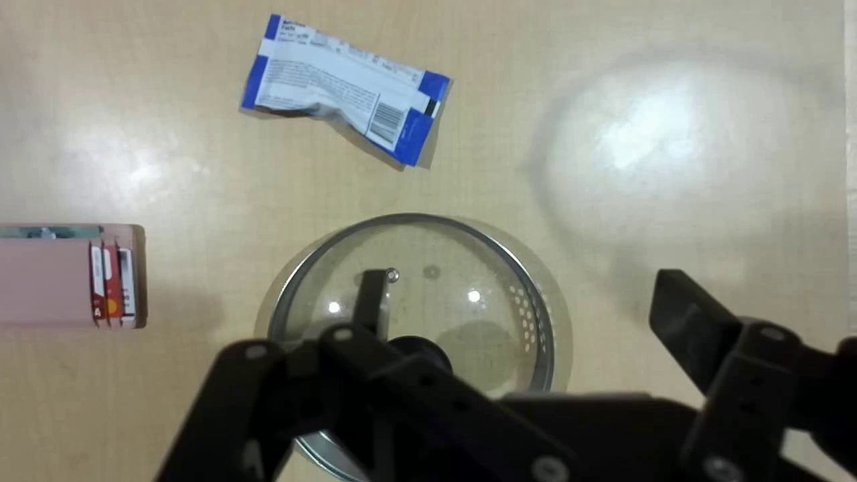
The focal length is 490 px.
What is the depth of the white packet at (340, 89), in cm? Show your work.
Actual span: about 14.0 cm
Edges: (255, 59), (435, 124)
Span in pixels = sqrt((435 - 255)^2 + (124 - 59)^2) = 191 px
Depth = focal length * actual span / span in pixels = 490 * 14.0 / 191 = 35.9 cm
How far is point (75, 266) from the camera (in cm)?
36.3
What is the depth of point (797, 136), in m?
0.381
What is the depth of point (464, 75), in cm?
37.1
